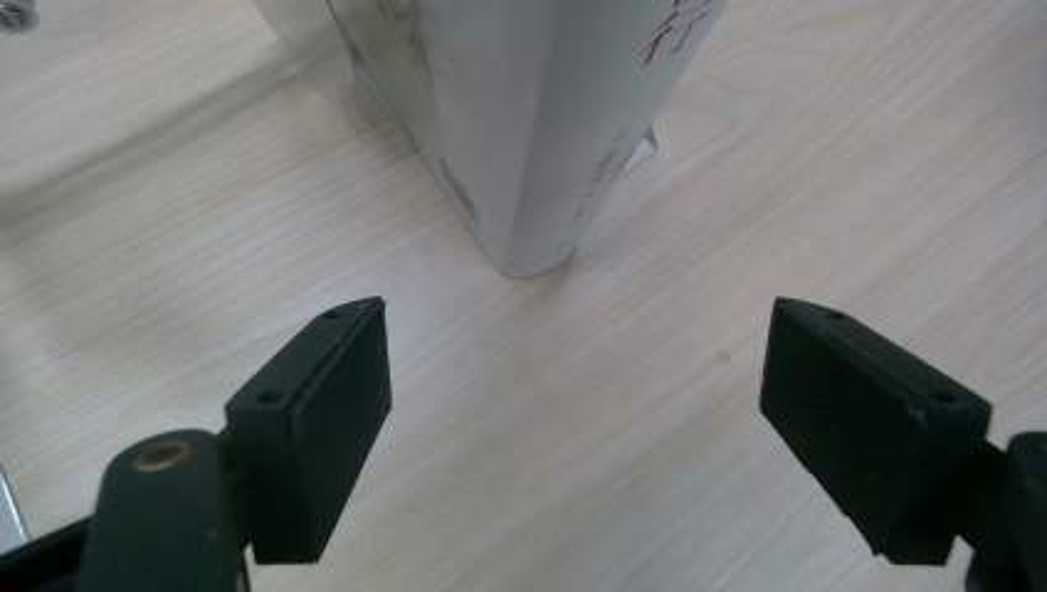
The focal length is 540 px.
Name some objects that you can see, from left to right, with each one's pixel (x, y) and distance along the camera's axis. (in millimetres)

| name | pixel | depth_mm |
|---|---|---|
| round metal object | [164, 455] | 74 |
| white cardboard box | [527, 112] | 110 |

